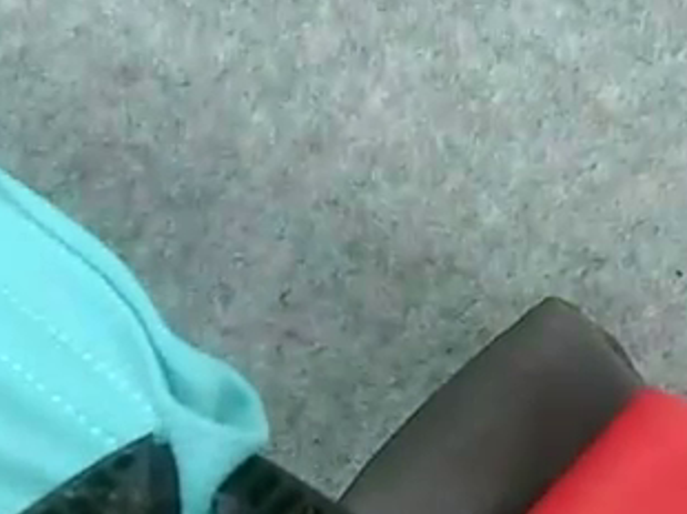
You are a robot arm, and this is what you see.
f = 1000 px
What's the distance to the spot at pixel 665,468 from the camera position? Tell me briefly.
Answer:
The camera is 7.1 inches from the spot at pixel 665,468.
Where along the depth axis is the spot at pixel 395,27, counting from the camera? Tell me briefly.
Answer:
It's about 9.4 inches away.
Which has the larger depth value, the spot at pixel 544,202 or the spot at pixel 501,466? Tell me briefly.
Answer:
The spot at pixel 544,202, I'd say.
